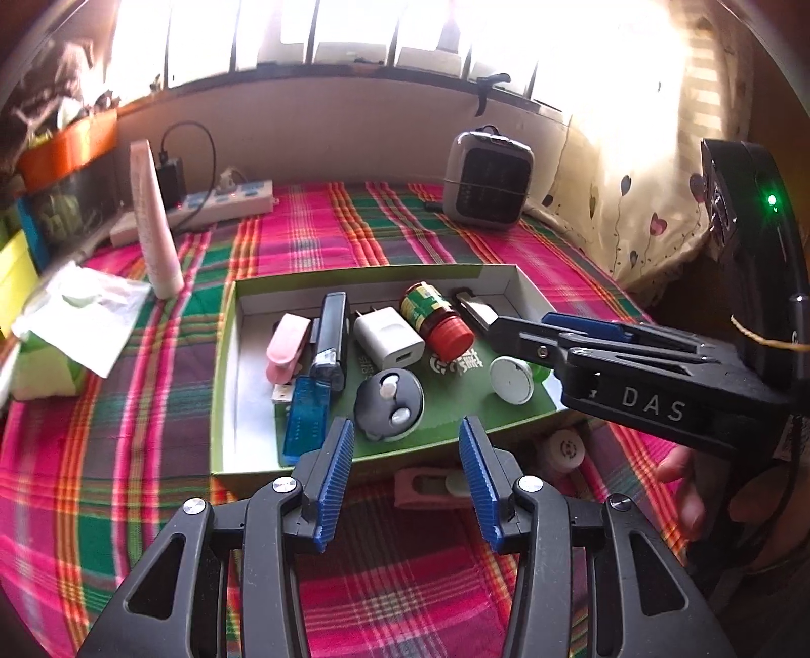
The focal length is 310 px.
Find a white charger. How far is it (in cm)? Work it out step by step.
Pixel: (388, 337)
Edge pixels: (367, 313), (409, 365)
Size in pixels = √((409 - 367)² + (365 - 313)²) = 67 px
Actual size ≈ 4.5 cm
Distance = focal length × actual size / size in pixels = 310 × 4.5 / 67 = 20.8 cm
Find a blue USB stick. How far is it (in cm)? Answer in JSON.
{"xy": [304, 423], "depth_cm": 15.6}
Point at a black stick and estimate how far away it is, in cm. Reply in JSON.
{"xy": [332, 332], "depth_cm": 19.0}
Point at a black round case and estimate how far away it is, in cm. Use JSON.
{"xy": [388, 403], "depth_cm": 16.9}
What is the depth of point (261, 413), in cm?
17.0
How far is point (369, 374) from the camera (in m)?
0.20
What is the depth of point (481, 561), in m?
0.13
